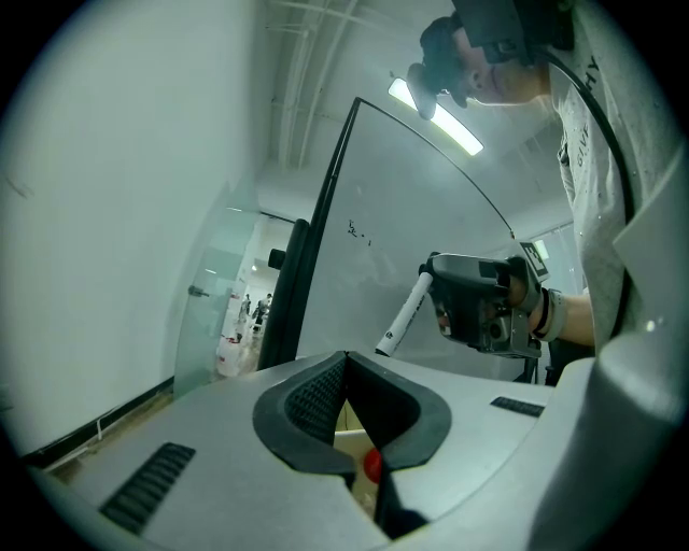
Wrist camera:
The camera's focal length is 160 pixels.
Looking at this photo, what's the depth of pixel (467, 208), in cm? 51.7 cm
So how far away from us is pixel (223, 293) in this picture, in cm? 185.6 cm
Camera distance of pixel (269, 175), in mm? 2516 mm
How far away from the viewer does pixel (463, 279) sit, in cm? 15.3 cm
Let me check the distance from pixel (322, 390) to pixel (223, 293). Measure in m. 2.403 m
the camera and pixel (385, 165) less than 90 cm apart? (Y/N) Y
